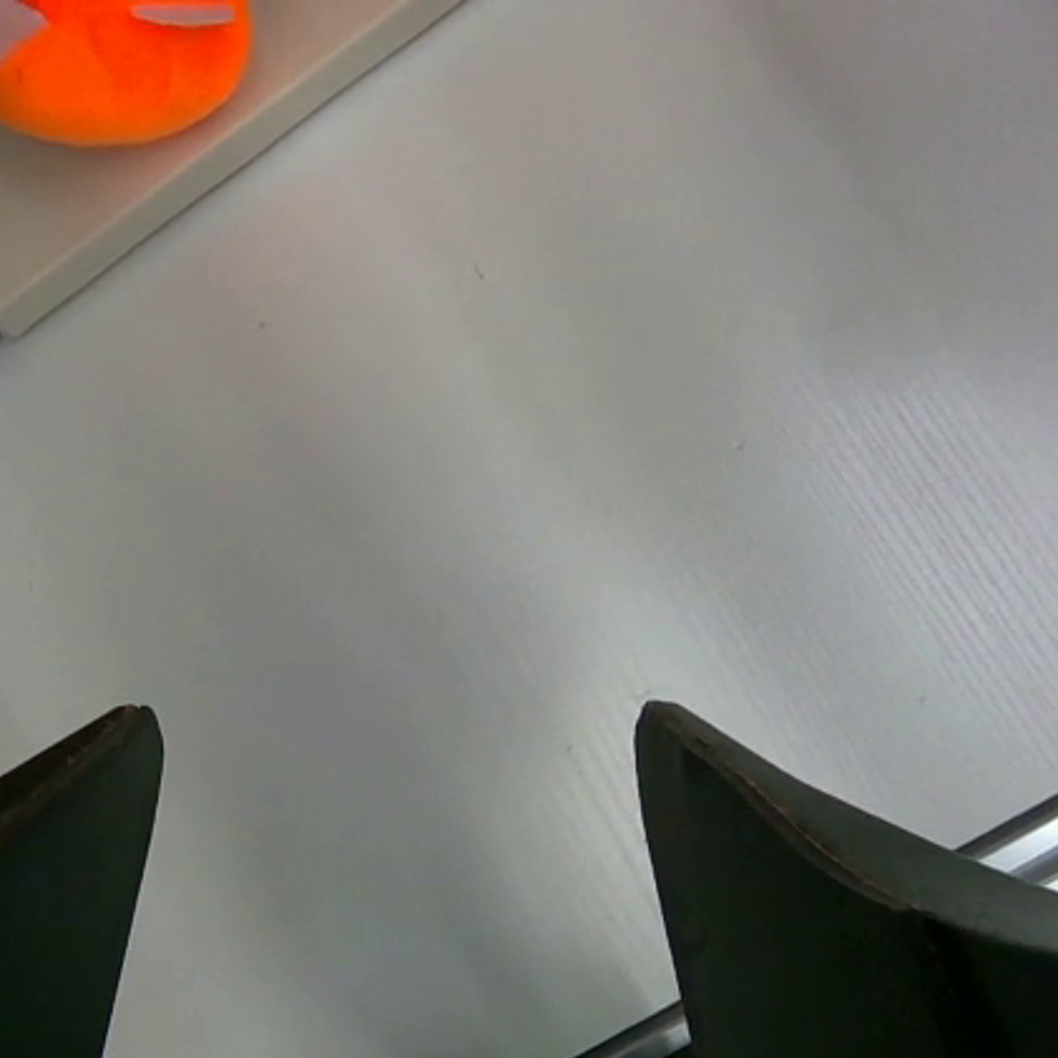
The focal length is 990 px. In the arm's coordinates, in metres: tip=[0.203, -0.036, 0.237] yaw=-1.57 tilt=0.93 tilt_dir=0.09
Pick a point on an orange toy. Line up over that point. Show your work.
Orange toy: at (119, 69)
Where the gripper would land: (469, 686)
Gap right in the picture ~ -0.103 m
Gap up in the picture ~ 0.194 m
Picture right, in the arm's axes = (cos(yaw), sin(yaw)) = (cos(-1.57), sin(-1.57)) = (0.001, -1.000)
Picture up, in the arm's axes = (-sin(yaw), cos(yaw)) = (1.000, 0.001)
Move = gap right * picture right + gap up * picture up = -0.103 * (0.001, -1.000) + 0.194 * (1.000, 0.001) = (0.194, 0.103) m
Target = tip + move = (0.203, -0.036) + (0.194, 0.103) = (0.397, 0.067) m
Distance to move = sqrt(0.194**2 + 0.103**2) = 0.220 m
Lined up already (within 0.02 m)? 0.220 >= 0.02, so no
